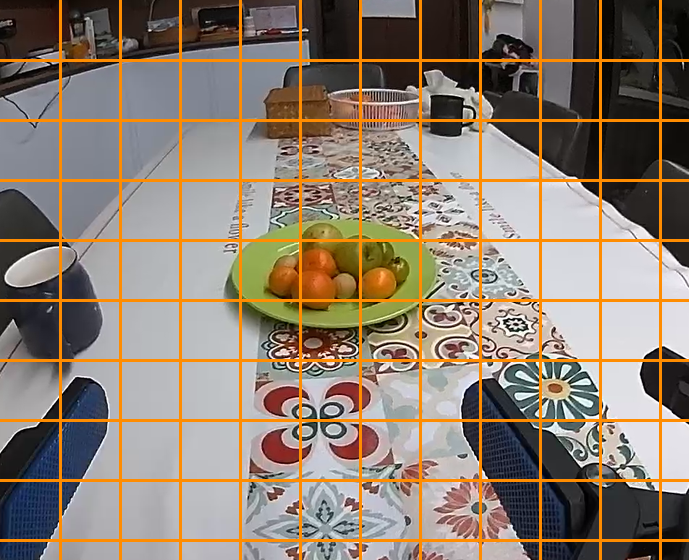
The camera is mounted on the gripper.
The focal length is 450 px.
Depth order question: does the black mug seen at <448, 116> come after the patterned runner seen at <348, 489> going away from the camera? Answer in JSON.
{"estimate": true}

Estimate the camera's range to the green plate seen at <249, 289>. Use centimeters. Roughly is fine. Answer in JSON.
{"estimate_cm": 44}

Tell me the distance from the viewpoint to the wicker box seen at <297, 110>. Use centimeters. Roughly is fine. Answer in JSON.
{"estimate_cm": 101}

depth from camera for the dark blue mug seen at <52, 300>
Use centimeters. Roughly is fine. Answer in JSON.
{"estimate_cm": 33}

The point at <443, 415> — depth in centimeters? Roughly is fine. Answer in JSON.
{"estimate_cm": 33}

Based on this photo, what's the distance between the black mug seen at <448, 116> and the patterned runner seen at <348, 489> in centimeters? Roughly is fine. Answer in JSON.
{"estimate_cm": 96}

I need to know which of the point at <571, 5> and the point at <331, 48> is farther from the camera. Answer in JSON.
{"estimate": "point at <331, 48>"}

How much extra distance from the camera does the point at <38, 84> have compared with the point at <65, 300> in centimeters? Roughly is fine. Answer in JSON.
{"estimate_cm": 72}

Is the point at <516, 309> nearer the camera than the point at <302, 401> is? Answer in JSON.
{"estimate": false}

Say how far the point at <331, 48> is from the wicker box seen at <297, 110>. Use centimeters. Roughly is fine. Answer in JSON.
{"estimate_cm": 159}

